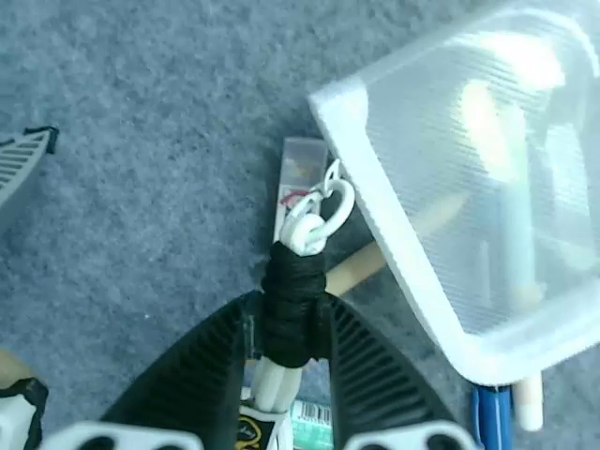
What depth would a depth sensor at the camera report for the barcode label at (311, 414)? 17.9 centimetres
Please verify whether the lens is less than 10 centimetres from the point at (135, 397). yes
Depth of the pale flat packet at (298, 183) from the viewer? 15.6 centimetres
What's the distance to the point at (578, 300) from the camera position? 18.0 centimetres
I'd like to know the distance between the barcode label at (311, 414) and the pale flat packet at (298, 183). 9.9 centimetres
